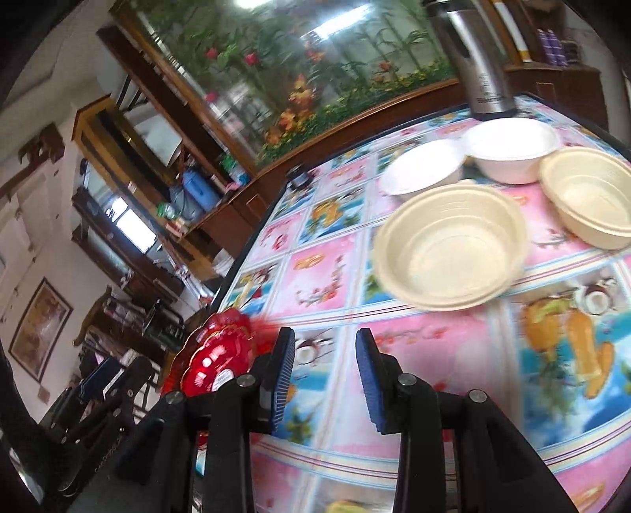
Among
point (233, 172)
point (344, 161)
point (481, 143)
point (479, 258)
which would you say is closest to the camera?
point (479, 258)

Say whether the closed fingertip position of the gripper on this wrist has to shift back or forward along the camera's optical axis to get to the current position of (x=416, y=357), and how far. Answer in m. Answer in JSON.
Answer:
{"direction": "forward", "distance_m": 0.049}

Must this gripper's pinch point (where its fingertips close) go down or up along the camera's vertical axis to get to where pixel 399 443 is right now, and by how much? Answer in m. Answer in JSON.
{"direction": "down", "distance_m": 0.086}

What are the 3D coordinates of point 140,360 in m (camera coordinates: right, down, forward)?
(-0.136, 0.067, 0.136)

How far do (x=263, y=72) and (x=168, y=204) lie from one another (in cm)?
134.2

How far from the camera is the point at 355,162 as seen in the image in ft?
1.817

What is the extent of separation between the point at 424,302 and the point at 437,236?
117 millimetres

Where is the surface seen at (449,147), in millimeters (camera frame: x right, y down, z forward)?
(176, -172, 270)

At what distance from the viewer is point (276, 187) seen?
4.975 feet

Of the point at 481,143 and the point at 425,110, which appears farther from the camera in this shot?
the point at 425,110

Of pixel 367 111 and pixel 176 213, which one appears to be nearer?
pixel 367 111

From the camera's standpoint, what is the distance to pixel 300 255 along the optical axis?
1.291 feet

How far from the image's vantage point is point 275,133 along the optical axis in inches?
51.16

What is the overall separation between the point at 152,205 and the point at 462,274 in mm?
2321

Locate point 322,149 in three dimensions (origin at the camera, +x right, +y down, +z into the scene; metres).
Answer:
(0.006, -0.700, 1.268)

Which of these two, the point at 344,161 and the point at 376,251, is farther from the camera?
the point at 344,161

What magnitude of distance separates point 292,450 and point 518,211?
0.281 metres

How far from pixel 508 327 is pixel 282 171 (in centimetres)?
149.8

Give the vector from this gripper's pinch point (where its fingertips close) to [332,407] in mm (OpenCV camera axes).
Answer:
(8, 81, 58)

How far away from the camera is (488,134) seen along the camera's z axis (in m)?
0.251

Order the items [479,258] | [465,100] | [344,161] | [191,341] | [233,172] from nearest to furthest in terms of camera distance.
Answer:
[479,258]
[191,341]
[344,161]
[465,100]
[233,172]

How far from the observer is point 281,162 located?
53.61 inches

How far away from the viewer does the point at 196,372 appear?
300 mm

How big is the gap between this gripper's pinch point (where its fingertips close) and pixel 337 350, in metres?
0.110

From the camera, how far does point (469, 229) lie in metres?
0.219

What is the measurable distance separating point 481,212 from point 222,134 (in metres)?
1.582

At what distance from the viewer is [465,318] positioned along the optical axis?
17.3 centimetres
